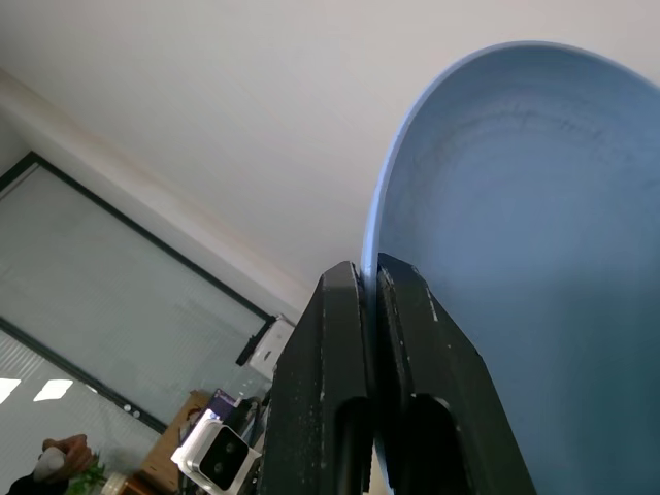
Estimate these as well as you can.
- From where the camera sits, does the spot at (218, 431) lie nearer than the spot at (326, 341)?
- No
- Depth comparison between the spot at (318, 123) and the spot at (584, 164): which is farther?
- The spot at (318, 123)
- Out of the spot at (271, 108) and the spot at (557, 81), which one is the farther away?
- The spot at (271, 108)
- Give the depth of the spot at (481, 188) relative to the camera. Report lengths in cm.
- 13.6 cm
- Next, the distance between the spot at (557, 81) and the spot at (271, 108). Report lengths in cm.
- 82.2 cm
